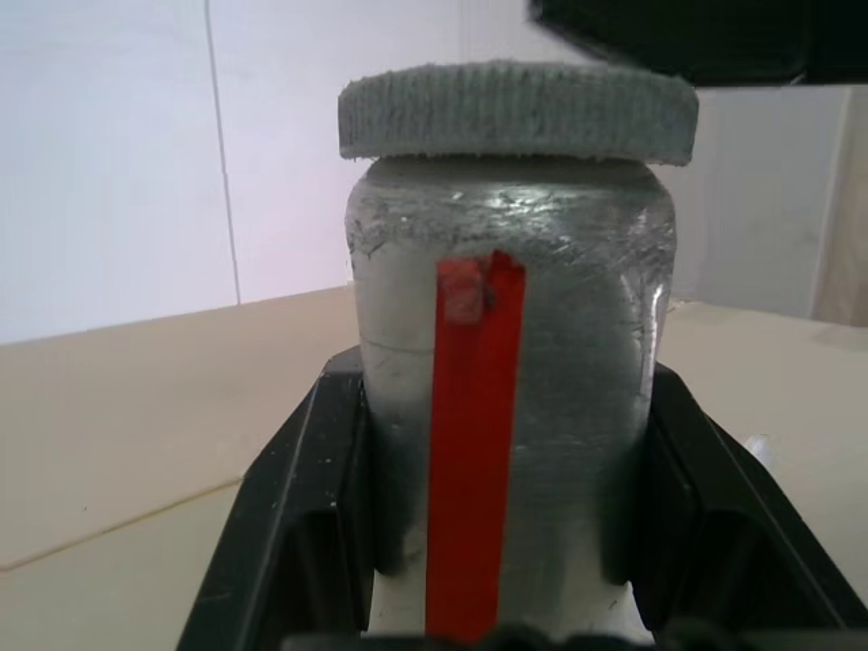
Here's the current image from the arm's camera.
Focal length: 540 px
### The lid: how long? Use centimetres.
4.3 cm

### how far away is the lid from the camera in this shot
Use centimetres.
5.6 cm

